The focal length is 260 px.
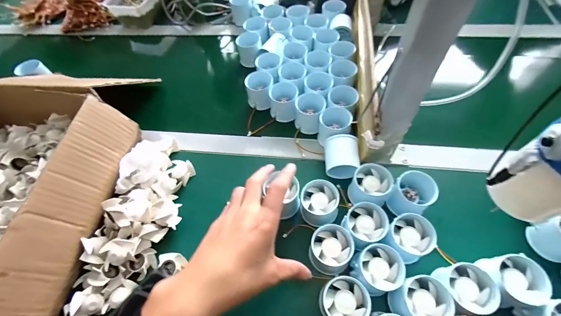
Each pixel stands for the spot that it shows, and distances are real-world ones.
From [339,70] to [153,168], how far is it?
0.38 m

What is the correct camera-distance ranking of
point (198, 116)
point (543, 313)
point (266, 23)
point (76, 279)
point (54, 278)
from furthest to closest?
point (198, 116) > point (266, 23) > point (76, 279) > point (54, 278) > point (543, 313)

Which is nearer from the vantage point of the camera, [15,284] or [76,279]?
[15,284]

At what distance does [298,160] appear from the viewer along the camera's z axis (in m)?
0.45

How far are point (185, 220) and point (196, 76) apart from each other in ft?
2.08

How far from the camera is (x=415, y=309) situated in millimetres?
292

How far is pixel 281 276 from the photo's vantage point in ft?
0.90

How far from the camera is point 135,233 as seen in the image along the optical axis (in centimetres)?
37.4

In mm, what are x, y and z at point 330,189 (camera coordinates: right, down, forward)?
(71, 44, 370)

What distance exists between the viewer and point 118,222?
361 millimetres

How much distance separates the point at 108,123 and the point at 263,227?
305 millimetres

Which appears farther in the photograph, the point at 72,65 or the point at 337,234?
the point at 72,65

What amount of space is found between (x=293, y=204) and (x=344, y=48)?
331 millimetres

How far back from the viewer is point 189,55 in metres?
0.83

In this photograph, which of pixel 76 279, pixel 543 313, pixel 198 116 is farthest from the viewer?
pixel 198 116

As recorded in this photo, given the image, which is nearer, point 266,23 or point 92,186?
point 92,186

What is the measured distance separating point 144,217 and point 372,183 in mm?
328

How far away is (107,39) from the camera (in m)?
0.87

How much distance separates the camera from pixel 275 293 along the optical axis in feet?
1.12

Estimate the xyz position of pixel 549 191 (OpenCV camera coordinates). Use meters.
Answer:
(0.195, 0.024, 0.191)

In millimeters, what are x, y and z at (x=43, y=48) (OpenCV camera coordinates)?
(-817, -377, 904)

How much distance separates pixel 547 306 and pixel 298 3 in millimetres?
689

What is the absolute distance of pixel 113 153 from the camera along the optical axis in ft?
1.31
